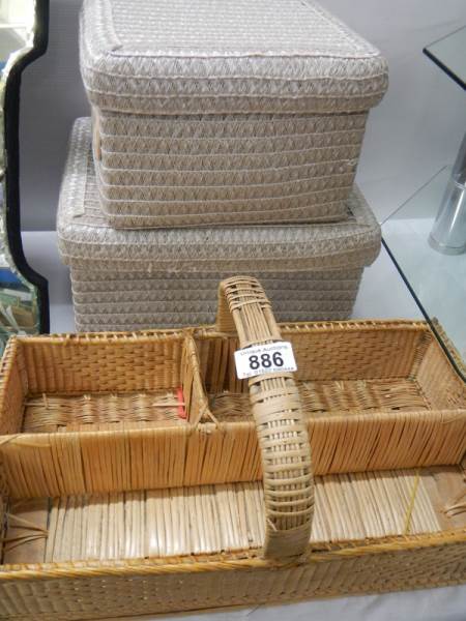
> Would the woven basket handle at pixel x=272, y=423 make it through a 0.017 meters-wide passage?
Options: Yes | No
No
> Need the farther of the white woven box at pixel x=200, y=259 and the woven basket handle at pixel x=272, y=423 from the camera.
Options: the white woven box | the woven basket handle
the white woven box
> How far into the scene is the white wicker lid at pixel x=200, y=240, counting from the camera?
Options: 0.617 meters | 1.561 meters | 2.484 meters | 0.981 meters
0.981 meters
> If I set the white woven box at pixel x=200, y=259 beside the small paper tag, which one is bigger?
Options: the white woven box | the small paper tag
the white woven box
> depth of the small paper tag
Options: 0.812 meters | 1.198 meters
0.812 meters
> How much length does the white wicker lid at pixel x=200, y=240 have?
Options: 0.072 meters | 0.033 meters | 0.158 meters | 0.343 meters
0.343 meters
